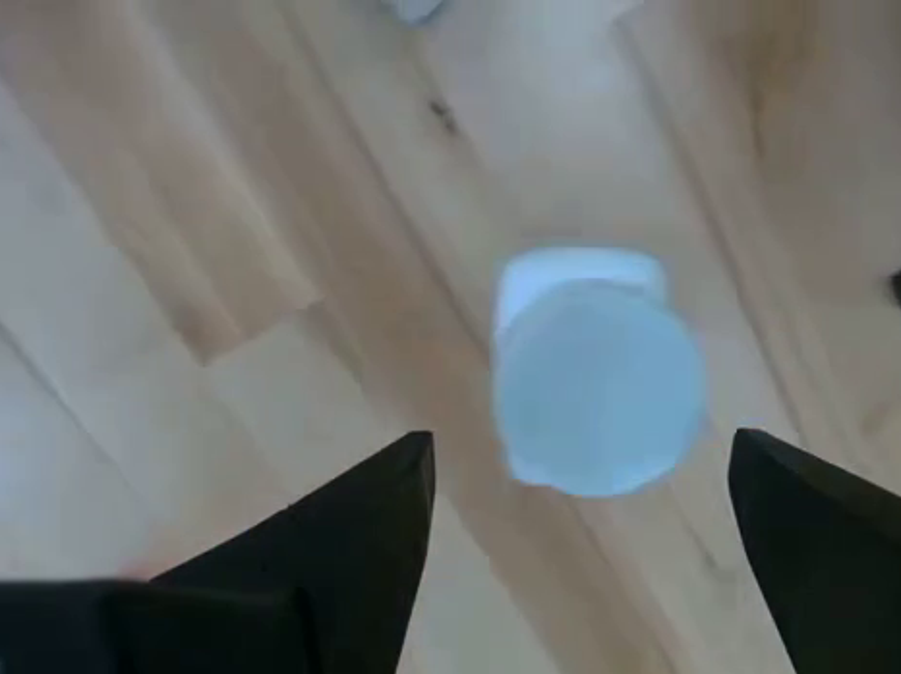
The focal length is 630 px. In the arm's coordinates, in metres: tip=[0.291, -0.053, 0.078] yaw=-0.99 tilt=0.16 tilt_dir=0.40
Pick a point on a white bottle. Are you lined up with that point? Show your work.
White bottle: pixel (600, 373)
Spot straight below the gripper: (585, 446)
Gap right in the image ≈ 0.003 m
Gap up in the image ≈ 0.014 m
Image right, in the arm's axes = (cos(yaw), sin(yaw)) = (cos(-0.99), sin(-0.99)) = (0.549, -0.836)
Image up, in the arm's axes = (-sin(yaw), cos(yaw)) = (0.836, 0.549)
Move = gap right * image right + gap up * image up = 0.003 * (0.549, -0.836) + 0.014 * (0.836, 0.549) = (0.013, 0.005) m
Target = tip + move = (0.291, -0.053) + (0.013, 0.005) = (0.304, -0.048) m
Distance to move = sqrt(0.013^2 + 0.005^2) = 0.014 m
Lined up (within 0.02 m)? 0.014 < 0.02, so yes
